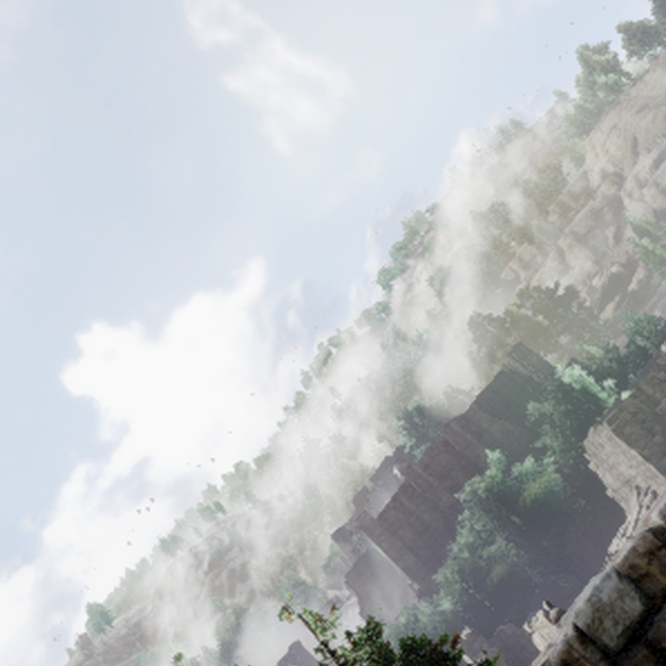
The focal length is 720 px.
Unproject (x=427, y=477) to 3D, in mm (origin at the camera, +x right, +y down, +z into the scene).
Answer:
(6716, 10122, 56410)

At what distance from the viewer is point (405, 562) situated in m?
55.0

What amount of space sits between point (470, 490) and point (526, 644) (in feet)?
31.6

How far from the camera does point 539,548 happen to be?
152 ft

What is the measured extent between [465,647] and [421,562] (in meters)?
15.5

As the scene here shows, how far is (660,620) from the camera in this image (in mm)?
7295

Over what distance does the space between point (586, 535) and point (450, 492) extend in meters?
9.46

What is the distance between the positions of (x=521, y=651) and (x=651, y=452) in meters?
13.0

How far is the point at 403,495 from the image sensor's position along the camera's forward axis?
2226 inches

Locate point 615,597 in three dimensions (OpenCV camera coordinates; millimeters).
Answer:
(2529, 2324, 7326)

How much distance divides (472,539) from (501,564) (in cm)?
197

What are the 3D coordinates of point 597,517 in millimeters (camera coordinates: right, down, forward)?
(18321, 12357, 55506)

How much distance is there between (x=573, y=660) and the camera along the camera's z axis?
7192 mm

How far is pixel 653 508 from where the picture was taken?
796 cm

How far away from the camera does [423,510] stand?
184 feet

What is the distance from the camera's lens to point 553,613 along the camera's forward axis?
25.8 meters

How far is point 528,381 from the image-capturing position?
6699cm
